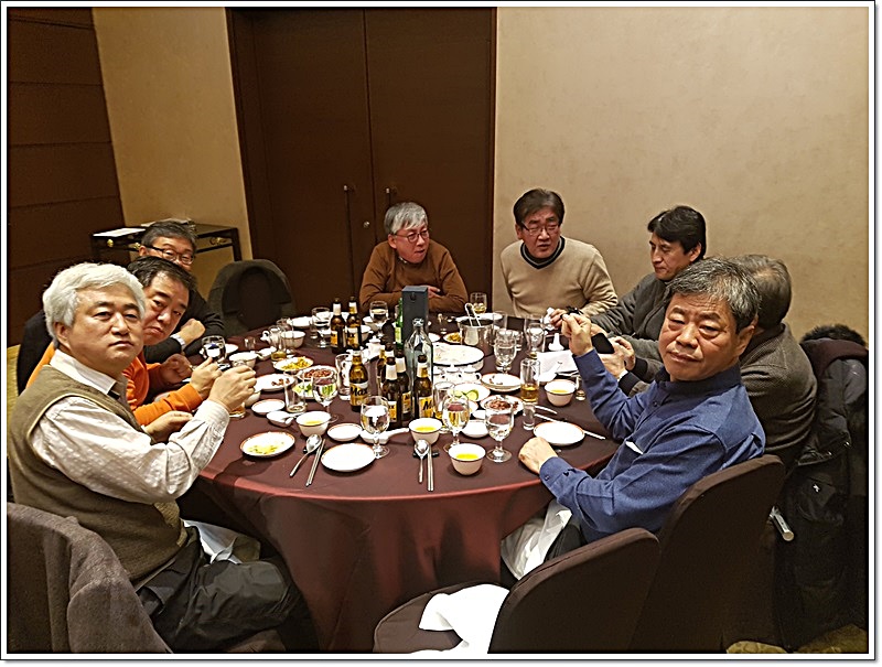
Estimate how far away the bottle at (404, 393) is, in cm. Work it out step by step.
Opposite edges: (401, 352), (408, 422)
Actual size: about 20.3 cm
Size in pixels = sqrt((408 - 401)^2 + (422 - 352)^2) = 70 px
Focal length: about 660 px
Depth = focal length * actual size / size in pixels = 660 * 20.3 / 70 = 191.4 cm
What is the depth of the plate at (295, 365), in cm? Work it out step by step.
Opposite edges: (273, 364), (313, 364)
Actual size: about 14.0 cm
Size in pixels = 313 - 273 = 40 px
Depth = focal length * actual size / size in pixels = 660 * 14.0 / 40 = 231.0 cm
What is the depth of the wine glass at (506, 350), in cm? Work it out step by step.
Opposite edges: (505, 328), (504, 373)
Actual size: about 16.1 cm
Size in pixels = sqrt((505 - 504)^2 + (373 - 328)^2) = 45 px
Depth = focal length * actual size / size in pixels = 660 * 16.1 / 45 = 236.1 cm
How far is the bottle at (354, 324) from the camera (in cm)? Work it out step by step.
Opposite edges: (353, 298), (354, 350)
Actual size: about 20.9 cm
Size in pixels = sqrt((354 - 353)^2 + (350 - 298)^2) = 52 px
Depth = focal length * actual size / size in pixels = 660 * 20.9 / 52 = 265.3 cm
